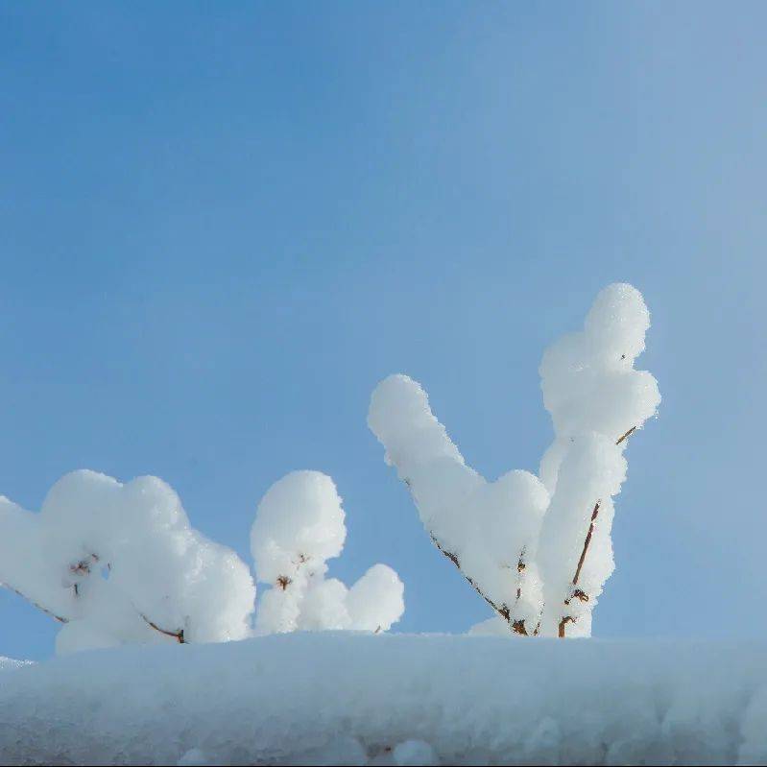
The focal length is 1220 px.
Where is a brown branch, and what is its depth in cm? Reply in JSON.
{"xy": [586, 549], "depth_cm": 81.6}
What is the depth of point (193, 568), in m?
0.853
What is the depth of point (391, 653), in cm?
52.1
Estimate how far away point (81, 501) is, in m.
0.918
